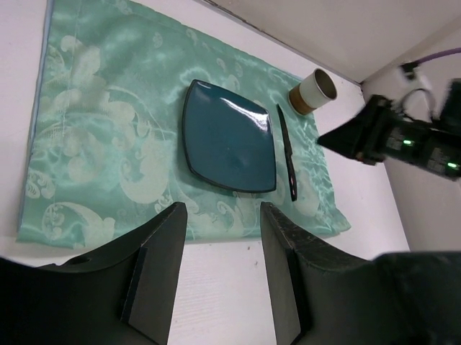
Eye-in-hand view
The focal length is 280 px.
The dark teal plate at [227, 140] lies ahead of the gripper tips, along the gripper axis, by 0.255 m.
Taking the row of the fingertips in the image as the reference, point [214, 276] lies below it.
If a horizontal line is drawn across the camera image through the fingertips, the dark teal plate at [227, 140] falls above it.
